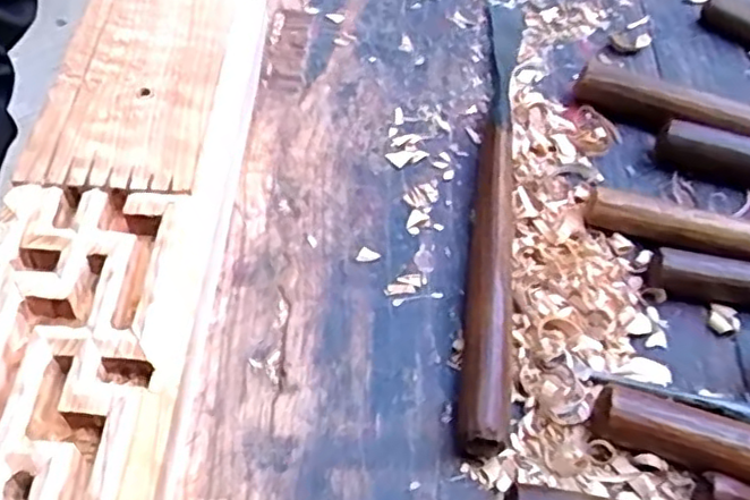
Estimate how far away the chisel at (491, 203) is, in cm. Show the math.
Endpoints: (497, 4), (482, 457)
Physical size ≈ 19.8 cm
Size in the image = √((497 − 482)² + (457 − 4)²) = 453 px
Focal length ≈ 710 px
Distance = focal length × physical size ÷ size in the image = 710 × 19.8 ÷ 453 = 31.0 cm
